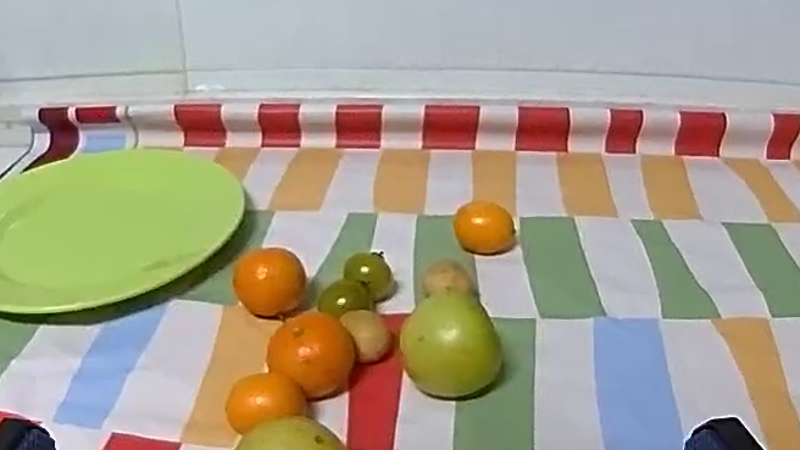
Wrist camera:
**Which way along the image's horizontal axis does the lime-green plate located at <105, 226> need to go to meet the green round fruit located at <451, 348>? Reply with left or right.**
right

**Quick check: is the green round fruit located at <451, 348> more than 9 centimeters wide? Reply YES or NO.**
NO

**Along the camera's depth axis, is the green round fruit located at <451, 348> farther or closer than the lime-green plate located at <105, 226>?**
closer

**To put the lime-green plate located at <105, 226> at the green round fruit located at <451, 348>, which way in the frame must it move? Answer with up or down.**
down

